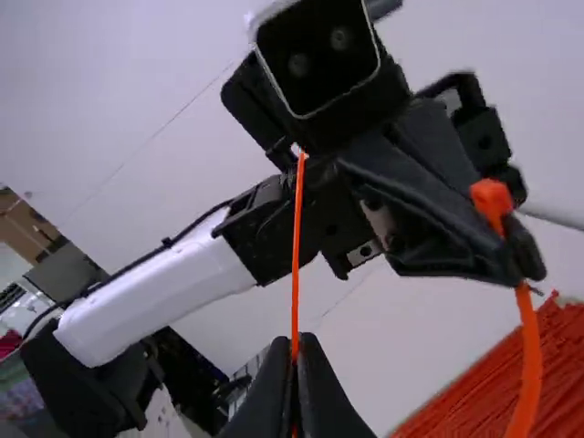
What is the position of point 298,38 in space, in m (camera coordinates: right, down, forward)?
(0.002, -0.067, 0.129)

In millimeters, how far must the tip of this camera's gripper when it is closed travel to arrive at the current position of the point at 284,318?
861

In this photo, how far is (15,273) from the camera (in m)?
4.686

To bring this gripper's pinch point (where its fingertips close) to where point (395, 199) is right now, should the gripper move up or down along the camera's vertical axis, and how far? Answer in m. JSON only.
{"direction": "up", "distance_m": 0.043}

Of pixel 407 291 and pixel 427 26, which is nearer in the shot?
pixel 427 26

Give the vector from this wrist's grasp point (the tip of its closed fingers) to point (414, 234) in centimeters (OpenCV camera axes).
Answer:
(5.0, -3.0, 5.3)

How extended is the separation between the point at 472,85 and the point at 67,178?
0.831 metres

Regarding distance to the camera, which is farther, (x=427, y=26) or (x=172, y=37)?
(x=172, y=37)

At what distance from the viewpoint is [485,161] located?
0.548 feet

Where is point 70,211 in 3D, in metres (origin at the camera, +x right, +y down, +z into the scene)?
(-0.491, -0.026, 0.784)

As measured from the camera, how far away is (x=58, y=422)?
0.313 metres

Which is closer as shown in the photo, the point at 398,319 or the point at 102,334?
the point at 102,334

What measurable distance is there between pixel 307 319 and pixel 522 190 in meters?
0.823

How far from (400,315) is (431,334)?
9.8 centimetres

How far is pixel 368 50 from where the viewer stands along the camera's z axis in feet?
0.457

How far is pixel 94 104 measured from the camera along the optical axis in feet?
2.418

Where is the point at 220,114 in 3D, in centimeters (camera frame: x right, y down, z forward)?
(-15.9, -23.8, 78.2)

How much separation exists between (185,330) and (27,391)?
0.536 m

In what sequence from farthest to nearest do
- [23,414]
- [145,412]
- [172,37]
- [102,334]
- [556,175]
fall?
1. [23,414]
2. [172,37]
3. [556,175]
4. [145,412]
5. [102,334]

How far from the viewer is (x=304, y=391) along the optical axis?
6.5cm

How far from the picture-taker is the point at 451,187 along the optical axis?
0.370 ft

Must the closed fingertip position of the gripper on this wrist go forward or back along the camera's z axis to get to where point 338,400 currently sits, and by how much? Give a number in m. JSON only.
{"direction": "back", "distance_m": 0.034}

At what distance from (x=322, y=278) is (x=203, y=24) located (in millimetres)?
638

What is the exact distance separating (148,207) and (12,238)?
2.246 meters

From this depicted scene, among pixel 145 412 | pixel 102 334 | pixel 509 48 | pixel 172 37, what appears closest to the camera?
pixel 102 334

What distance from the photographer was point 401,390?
24.06 inches

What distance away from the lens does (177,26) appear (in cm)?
72.5
